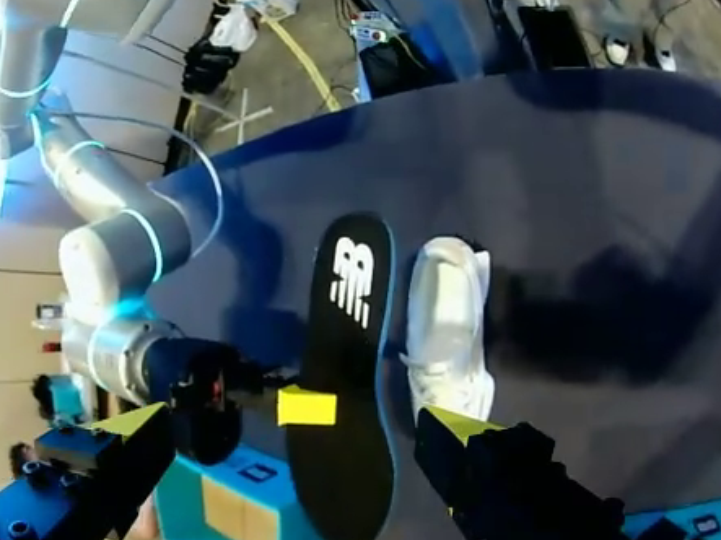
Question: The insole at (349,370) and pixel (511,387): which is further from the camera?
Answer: Pixel (511,387) is the farther one.

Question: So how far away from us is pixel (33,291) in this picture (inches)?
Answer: Close to 51.1 in.

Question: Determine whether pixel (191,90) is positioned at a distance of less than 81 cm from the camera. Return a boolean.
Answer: False

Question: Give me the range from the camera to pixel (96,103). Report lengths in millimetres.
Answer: Roughly 1453 mm.

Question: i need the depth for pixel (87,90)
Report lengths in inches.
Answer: 53.8 in or so.

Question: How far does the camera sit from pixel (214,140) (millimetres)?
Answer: Close to 1922 mm.

